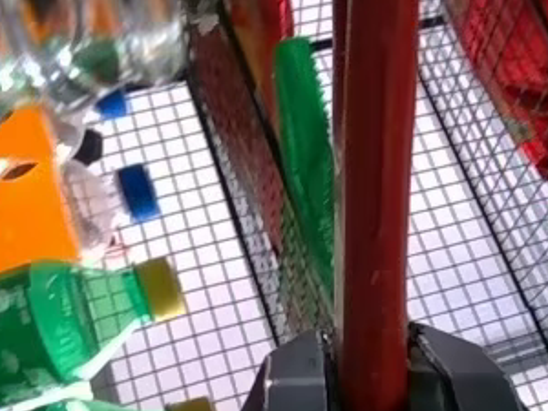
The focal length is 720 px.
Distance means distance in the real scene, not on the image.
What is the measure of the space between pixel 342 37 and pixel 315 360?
0.035m

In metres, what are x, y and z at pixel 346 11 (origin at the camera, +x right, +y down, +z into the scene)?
(0.008, -0.020, 0.078)

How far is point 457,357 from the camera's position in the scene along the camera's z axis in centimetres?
8.1

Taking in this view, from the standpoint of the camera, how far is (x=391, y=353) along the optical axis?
7.2 cm

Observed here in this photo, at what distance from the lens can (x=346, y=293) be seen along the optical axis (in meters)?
0.073

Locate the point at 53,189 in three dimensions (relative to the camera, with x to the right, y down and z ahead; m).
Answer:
(-0.108, -0.008, 0.362)

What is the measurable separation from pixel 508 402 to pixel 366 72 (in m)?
0.037

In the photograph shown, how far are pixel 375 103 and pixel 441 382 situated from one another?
3.2cm

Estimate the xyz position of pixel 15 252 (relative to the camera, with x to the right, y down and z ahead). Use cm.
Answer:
(-12.1, 2.3, 34.0)

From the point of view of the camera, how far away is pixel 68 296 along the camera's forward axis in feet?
1.039

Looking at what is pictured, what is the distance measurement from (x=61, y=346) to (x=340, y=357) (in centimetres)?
25.9

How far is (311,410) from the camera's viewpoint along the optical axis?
0.072m

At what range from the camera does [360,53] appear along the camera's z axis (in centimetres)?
7.1

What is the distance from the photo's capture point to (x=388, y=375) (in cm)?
7.2

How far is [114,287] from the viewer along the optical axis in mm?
330

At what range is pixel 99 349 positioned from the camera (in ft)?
1.060
